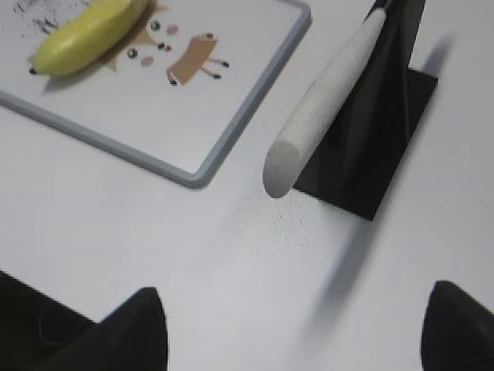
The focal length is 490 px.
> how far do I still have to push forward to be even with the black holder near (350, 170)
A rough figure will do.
The black holder lies ahead of the gripper tips, along the gripper axis, by 256 mm.
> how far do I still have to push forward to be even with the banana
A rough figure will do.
The banana lies ahead of the gripper tips, along the gripper axis, by 359 mm.
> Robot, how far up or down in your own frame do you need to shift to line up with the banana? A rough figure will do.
In the wrist view, the vertical jog that puts the tool tip in line with the banana is 39 mm up.
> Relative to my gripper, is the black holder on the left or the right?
In the photo, the black holder is found to the right of the gripper.
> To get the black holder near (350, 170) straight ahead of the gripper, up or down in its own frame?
For pointing at the black holder near (350, 170), the required vertical shift in gripper coordinates is down.
